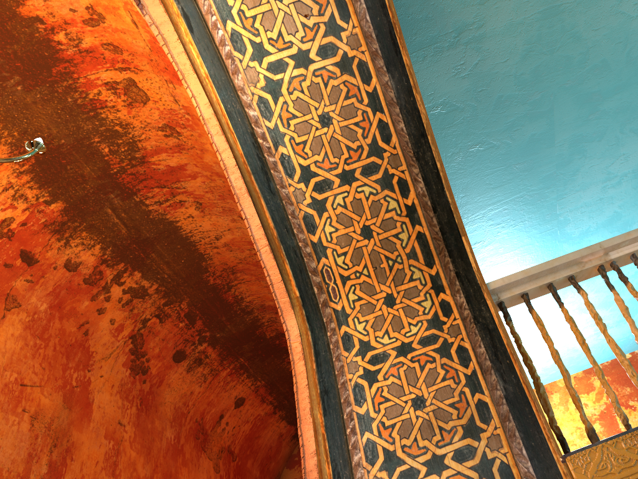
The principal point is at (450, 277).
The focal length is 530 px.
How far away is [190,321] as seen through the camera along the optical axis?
5.40 metres

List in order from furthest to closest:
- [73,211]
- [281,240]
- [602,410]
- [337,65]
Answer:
1. [602,410]
2. [73,211]
3. [281,240]
4. [337,65]

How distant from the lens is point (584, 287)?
590 centimetres

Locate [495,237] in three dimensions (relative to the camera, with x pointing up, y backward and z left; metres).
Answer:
(0.37, -4.90, -0.44)

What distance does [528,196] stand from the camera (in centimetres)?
465

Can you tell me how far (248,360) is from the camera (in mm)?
6211

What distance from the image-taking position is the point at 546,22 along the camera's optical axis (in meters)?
3.55

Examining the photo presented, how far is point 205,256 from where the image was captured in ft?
16.7

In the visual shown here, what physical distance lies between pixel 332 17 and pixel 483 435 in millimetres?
2370

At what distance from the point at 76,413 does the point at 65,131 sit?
83.5 inches

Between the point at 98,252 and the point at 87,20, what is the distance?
1.86m

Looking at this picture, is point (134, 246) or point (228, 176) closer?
point (228, 176)

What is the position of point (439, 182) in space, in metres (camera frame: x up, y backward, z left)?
(0.58, -3.24, 0.06)

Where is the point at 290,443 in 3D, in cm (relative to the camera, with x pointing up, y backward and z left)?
(-233, -745, 216)

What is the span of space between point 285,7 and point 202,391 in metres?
4.34

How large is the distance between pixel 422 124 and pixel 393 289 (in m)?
1.00

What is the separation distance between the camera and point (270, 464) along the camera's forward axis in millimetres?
7089

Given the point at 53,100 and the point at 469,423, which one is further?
the point at 53,100

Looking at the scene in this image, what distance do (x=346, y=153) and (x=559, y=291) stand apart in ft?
11.1

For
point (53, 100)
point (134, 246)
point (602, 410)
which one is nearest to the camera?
point (53, 100)

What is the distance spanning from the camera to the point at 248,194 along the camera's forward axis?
10.2 feet

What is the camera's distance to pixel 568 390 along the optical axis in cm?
277

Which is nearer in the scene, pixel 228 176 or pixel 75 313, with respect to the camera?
pixel 228 176
